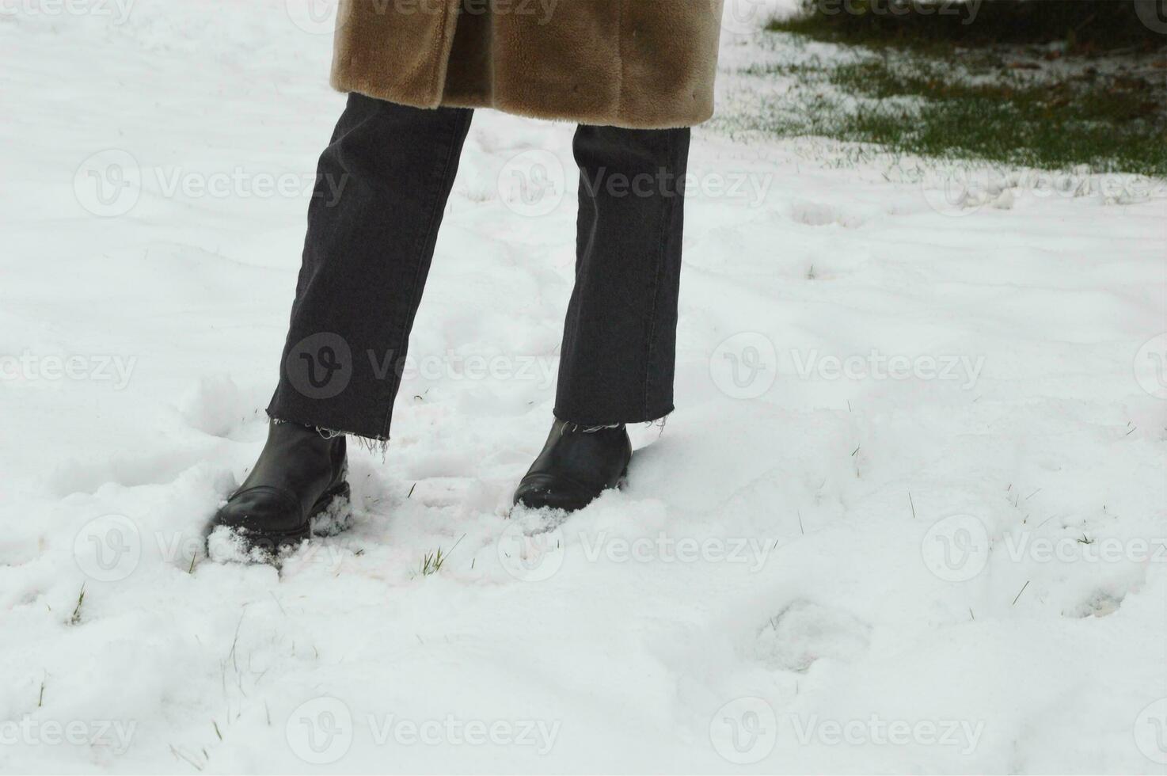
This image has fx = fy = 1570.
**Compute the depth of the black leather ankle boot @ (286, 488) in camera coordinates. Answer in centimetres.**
Its depth is about 179.3cm.

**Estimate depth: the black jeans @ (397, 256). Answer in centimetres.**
Looks like 178.7cm.

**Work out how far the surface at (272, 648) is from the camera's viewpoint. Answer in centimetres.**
About 161.8cm from the camera.

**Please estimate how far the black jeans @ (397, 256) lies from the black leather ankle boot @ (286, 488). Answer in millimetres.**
Estimated: 293mm.

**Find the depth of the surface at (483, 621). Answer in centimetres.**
Its depth is about 166.1cm.

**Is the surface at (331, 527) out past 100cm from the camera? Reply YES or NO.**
YES

